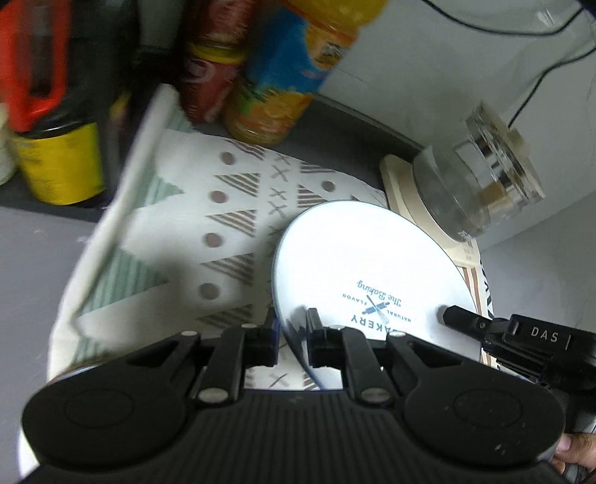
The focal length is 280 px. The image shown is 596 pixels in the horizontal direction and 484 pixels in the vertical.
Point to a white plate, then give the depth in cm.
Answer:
[358, 261], 20.1 cm

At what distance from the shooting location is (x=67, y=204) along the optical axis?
0.161m

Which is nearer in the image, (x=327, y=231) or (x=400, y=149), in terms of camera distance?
(x=327, y=231)

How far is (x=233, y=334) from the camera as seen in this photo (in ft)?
0.313

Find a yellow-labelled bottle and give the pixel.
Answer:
(60, 164)

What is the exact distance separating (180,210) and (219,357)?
7.25 inches

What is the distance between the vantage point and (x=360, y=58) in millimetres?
279

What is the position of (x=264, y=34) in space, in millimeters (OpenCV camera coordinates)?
(-26, -192, 193)

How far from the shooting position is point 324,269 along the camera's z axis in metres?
0.185

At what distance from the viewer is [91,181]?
0.158 metres

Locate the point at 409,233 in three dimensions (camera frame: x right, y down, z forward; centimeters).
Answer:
(9.7, -1.4, 22.1)

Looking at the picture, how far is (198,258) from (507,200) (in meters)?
0.341

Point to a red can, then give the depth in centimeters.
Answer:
[209, 67], 21.3 centimeters

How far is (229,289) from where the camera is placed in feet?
0.741

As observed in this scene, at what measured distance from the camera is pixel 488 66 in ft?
0.833

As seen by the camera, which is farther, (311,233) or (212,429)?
(311,233)

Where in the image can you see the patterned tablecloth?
(231, 223)

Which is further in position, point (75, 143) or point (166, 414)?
point (75, 143)

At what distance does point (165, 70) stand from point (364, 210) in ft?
0.776

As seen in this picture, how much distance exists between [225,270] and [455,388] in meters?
0.201

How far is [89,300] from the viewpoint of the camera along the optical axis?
16.5 centimetres
